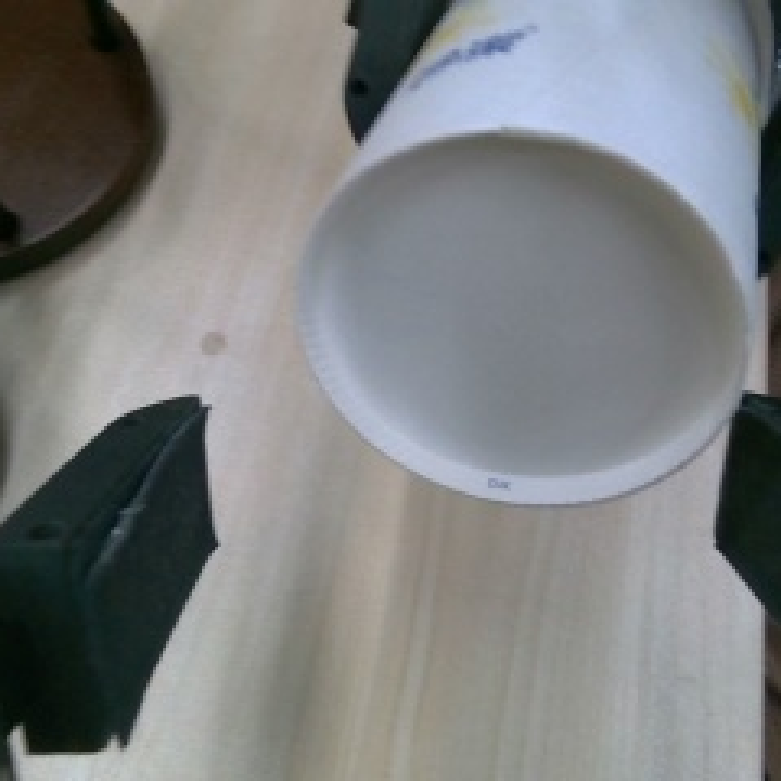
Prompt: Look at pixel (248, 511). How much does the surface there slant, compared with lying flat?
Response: 0 deg

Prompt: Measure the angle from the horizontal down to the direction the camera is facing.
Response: 68 deg

